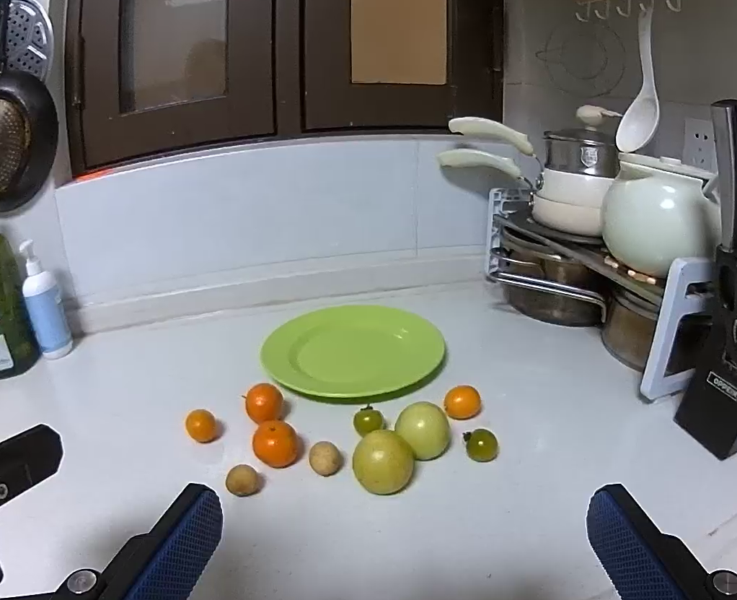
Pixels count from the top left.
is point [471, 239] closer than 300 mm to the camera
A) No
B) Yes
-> A
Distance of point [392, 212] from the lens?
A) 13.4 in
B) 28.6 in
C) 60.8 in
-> B
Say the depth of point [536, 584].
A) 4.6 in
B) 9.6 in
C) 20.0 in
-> B
